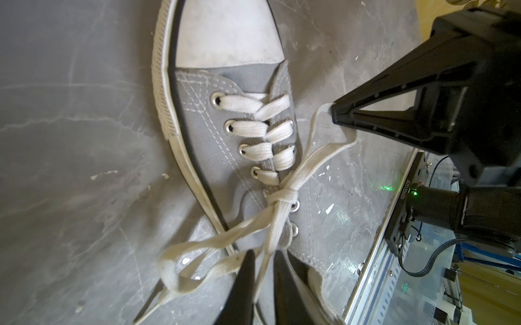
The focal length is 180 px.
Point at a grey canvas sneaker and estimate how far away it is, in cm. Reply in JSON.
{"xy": [223, 93], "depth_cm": 10.1}
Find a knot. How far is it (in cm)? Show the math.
Position in the image: (286, 194)
Opposite edges: (266, 196), (297, 195)
Size in the image = sqrt((297 - 266)^2 + (196 - 195)^2) = 31 px
True size ≈ 1.8 cm
Distance from the camera = focal length * true size / size in the image = 180 * 1.8 / 31 = 10.5 cm
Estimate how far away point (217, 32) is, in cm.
9.4
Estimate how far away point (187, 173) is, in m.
0.11
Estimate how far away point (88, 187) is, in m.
0.10
